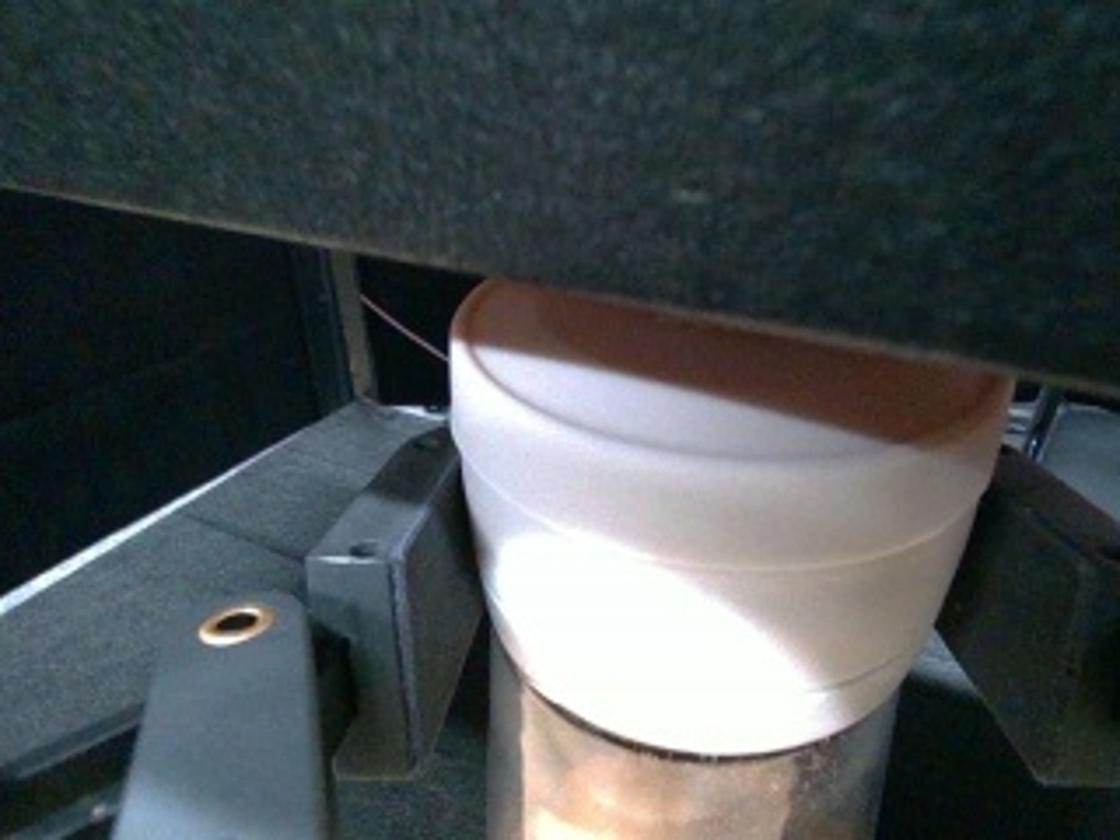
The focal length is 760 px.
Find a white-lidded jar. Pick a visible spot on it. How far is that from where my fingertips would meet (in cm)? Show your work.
Where the fingertips would meet: pixel (695, 478), depth ≈ 11.2 cm
White-lidded jar: pixel (719, 526), depth ≈ 6.5 cm
Ahead = object depth - fingertip depth = 6.5 - 11.2 = -4.7 cm
Right of the fingertips ≈ -0.2 cm
Down from the fingertips ≈ 0.1 cm
Straight-line distance = sqrt(ahead^2 + right^2 + down^2) = sqrt((-4.7)^2 + (-0.2)^2 + 0.1^2) = 4.7 cm
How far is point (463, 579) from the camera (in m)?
0.092
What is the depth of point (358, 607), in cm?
7.4
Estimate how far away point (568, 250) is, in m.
0.061
